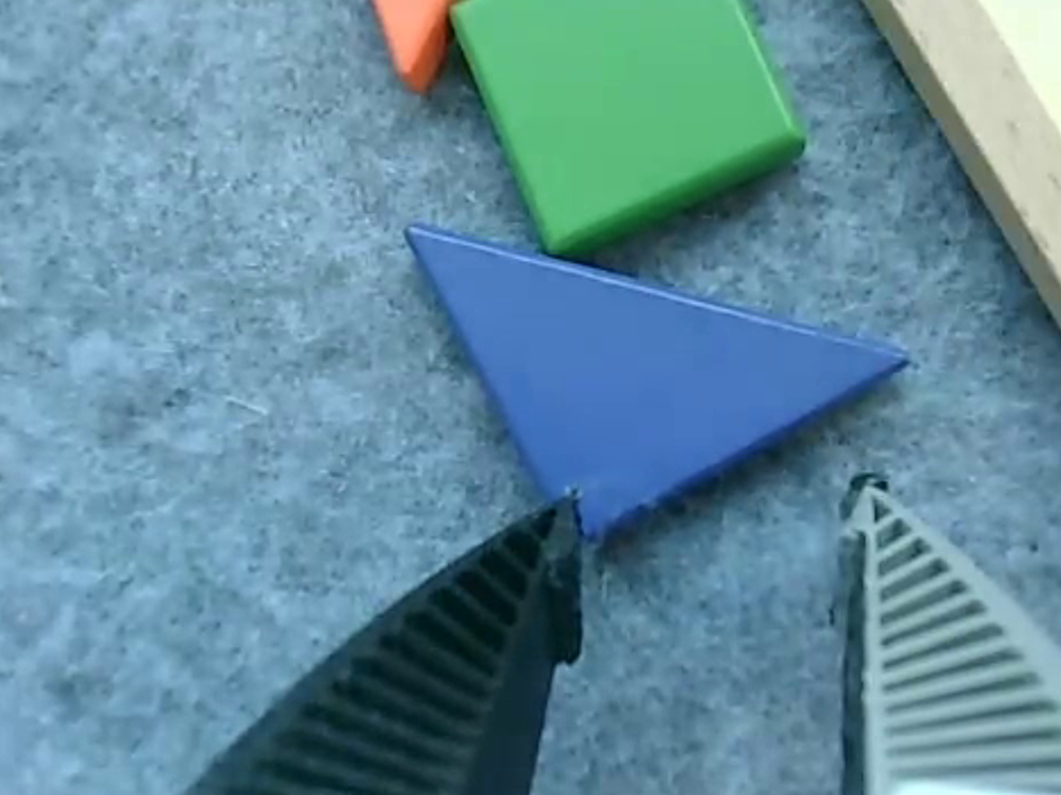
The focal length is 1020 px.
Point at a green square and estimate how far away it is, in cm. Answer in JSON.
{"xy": [628, 76], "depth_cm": 12.7}
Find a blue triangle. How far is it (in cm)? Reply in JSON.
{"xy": [639, 385], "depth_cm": 12.4}
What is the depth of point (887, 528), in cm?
11.0
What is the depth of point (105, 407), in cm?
13.8
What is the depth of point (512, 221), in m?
0.14
